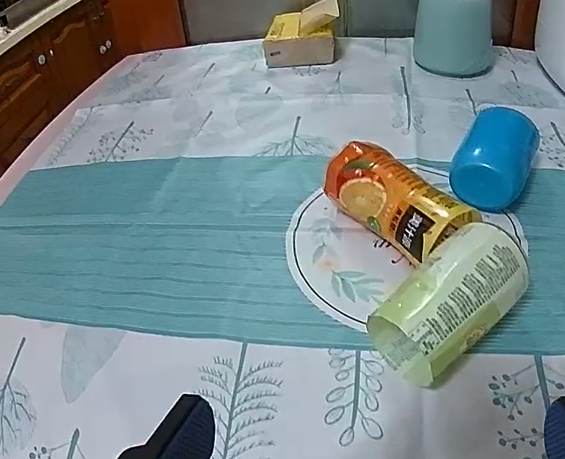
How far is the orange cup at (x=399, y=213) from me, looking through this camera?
32.3 cm
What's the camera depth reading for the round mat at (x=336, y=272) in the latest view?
35.4 cm
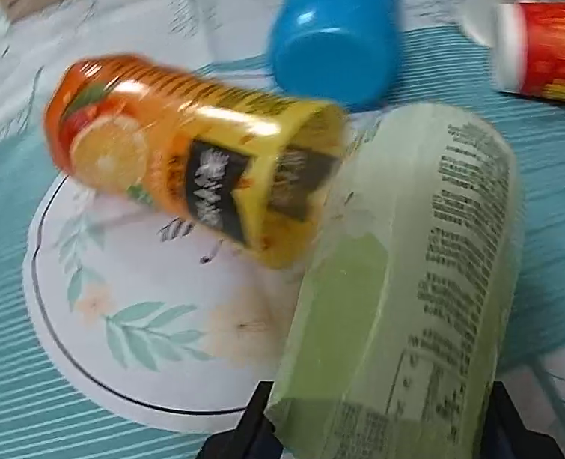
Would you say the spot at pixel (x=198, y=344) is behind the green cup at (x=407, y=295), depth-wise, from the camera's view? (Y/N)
Y
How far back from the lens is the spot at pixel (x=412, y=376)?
8.5 cm
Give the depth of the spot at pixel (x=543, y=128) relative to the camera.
21.3 cm
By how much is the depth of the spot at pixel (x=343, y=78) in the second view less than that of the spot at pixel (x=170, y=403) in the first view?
8.4 cm
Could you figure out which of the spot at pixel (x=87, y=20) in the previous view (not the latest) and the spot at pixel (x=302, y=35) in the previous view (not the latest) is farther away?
the spot at pixel (x=87, y=20) in the previous view (not the latest)
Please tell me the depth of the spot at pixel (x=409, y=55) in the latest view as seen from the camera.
26.3 cm
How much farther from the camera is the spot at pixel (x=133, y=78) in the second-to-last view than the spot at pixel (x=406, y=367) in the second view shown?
63.4 cm
